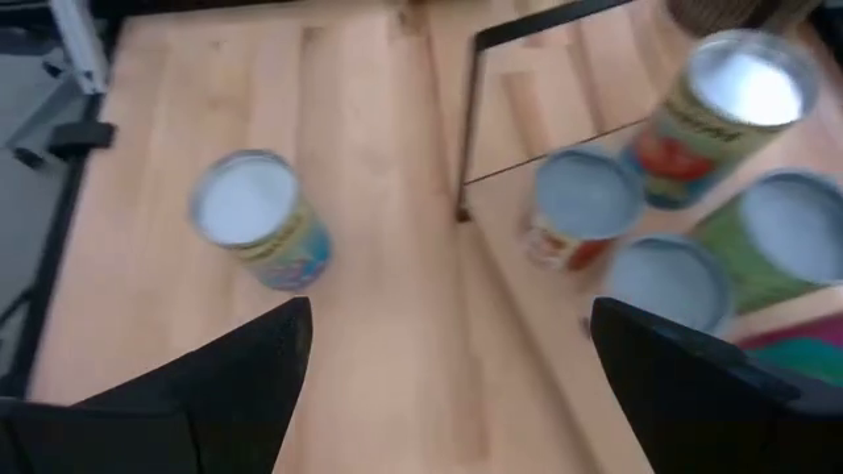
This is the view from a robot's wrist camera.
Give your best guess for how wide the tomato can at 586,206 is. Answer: roughly 2.4 inches
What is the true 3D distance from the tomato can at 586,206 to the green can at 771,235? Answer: roughly 3.6 inches
